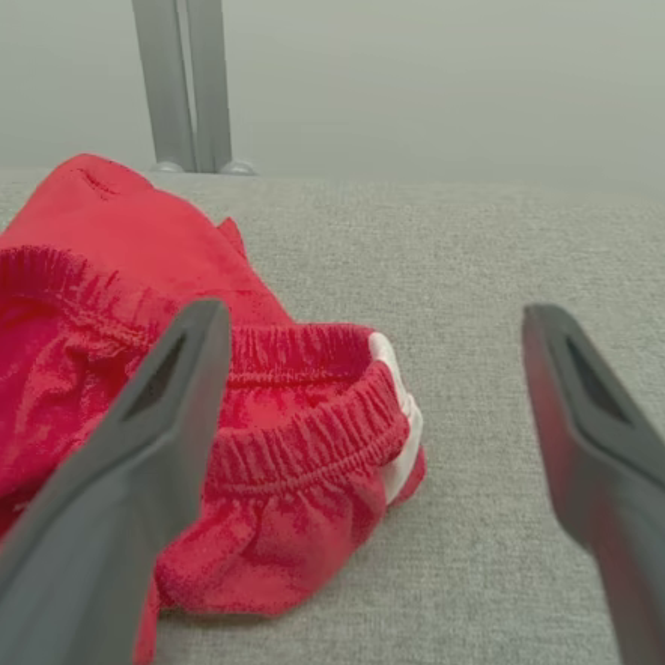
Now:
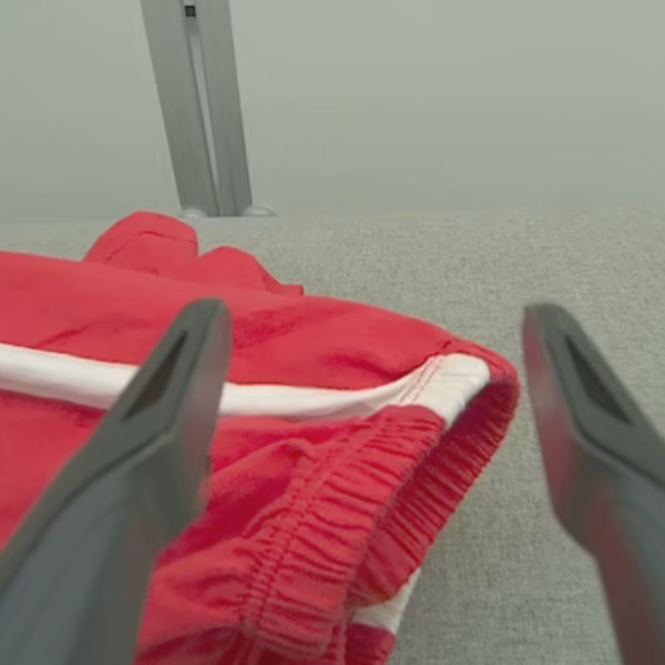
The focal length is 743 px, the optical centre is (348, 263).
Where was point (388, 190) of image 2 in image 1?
[376, 155]
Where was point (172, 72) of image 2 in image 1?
[153, 14]
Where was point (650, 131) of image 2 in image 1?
[652, 112]
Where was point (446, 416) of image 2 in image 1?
moved
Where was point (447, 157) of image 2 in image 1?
[440, 124]
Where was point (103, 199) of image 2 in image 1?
[73, 145]
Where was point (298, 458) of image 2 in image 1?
moved
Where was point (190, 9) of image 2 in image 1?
out of view
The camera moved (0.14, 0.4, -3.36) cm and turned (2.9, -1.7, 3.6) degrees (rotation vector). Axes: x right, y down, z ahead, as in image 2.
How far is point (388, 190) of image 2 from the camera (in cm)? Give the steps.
Same point in image 1: (376, 155)
Lens distortion: small
Corrected for the turn = (376, 155) rotated by (-2.9, 1.7, -3.6) degrees = (392, 191)
Parallax in x = 392 - 388 = 4 px, too small to triangulate
Depth by eye ~ 76.2 cm
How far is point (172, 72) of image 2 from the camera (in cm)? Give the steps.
Same point in image 1: (153, 14)
Lens distortion: small
Corrected for the turn = (153, 14) rotated by (-2.9, 1.7, -3.6) degrees = (165, 69)
Parallax in x = 165 - 172 = -7 px, too small to triangulate
Depth by eye ~ 70.8 cm
